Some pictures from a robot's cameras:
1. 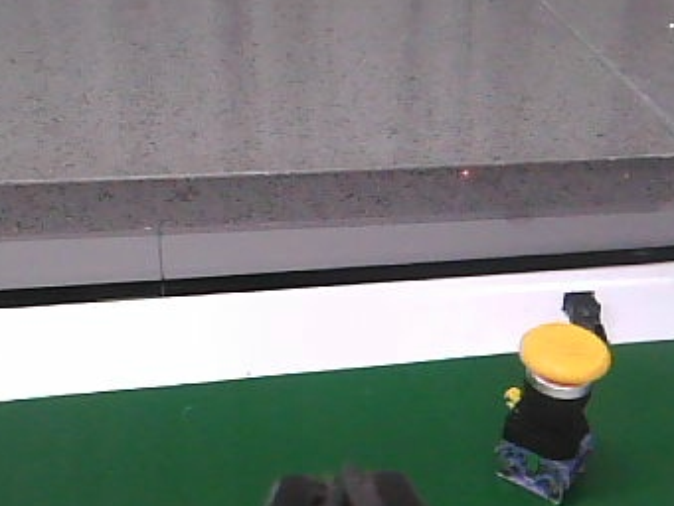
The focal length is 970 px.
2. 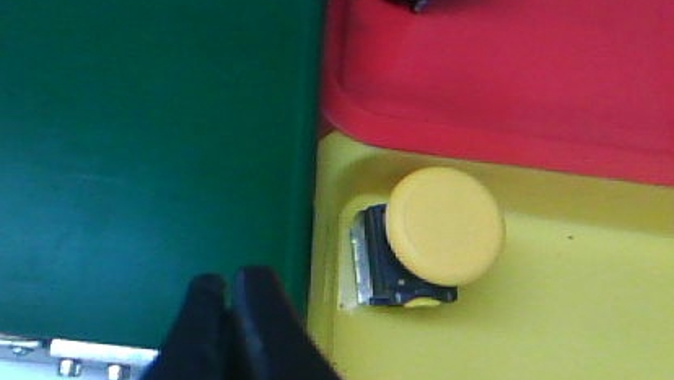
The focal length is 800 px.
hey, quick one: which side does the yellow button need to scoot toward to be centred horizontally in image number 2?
Left.

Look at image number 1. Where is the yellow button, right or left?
Right.

